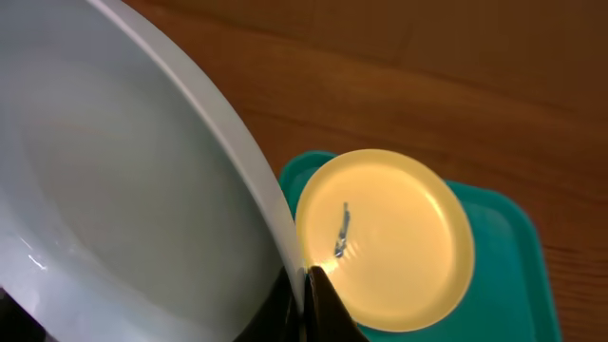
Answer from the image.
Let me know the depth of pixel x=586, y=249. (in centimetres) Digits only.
36.7
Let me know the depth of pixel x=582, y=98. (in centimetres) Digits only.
47.8
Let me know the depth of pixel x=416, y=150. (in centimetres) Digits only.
40.9
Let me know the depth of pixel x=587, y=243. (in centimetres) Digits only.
37.1
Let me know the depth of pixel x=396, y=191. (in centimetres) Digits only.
35.7
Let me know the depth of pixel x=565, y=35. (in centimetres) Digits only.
40.9
